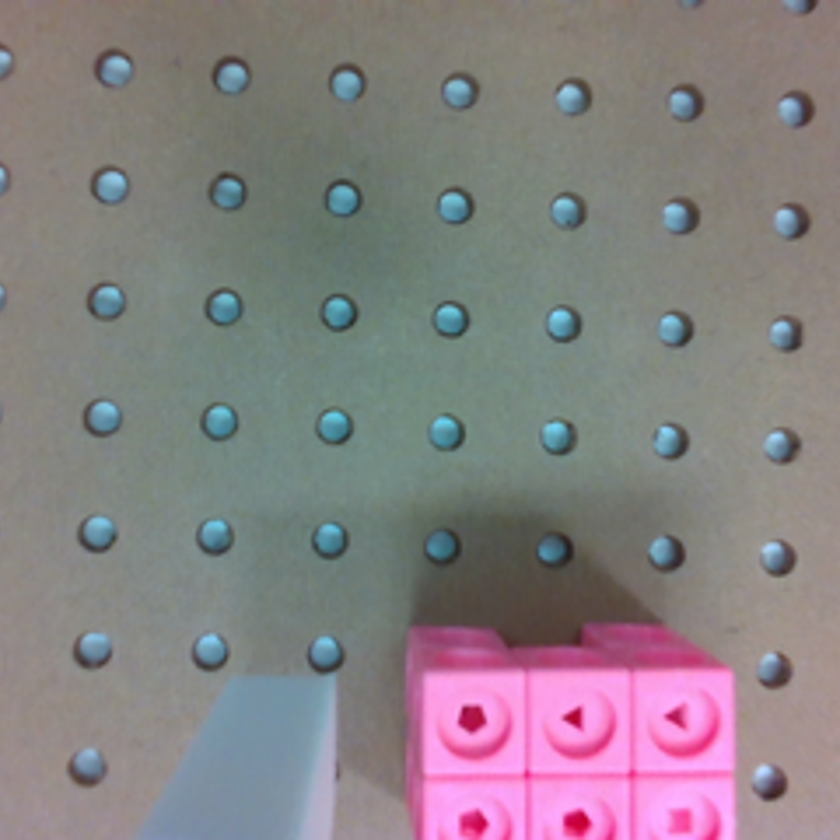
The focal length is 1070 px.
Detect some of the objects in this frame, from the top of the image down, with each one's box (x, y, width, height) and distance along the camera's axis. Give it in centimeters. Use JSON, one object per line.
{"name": "pink plastic block", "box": [581, 623, 112, 25], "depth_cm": 23.0}
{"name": "pink plastic block", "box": [514, 648, 120, 129], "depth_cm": 20.3}
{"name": "pink plastic block", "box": [410, 648, 115, 129], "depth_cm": 20.4}
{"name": "pink plastic block", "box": [626, 648, 109, 126], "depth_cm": 20.4}
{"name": "pink plastic block", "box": [634, 774, 104, 66], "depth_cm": 20.3}
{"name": "pink plastic block", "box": [528, 777, 102, 63], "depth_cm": 20.2}

